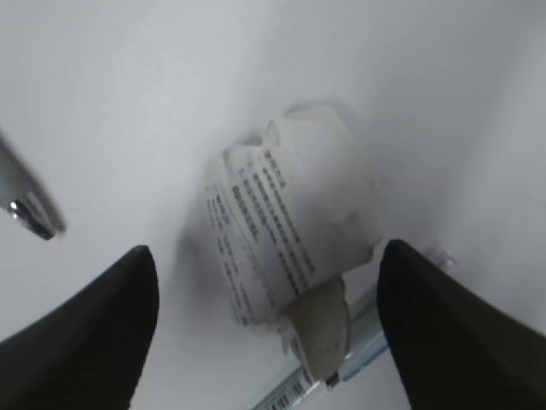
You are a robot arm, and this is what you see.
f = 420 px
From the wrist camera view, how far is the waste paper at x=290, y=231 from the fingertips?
It measures 15 millimeters.
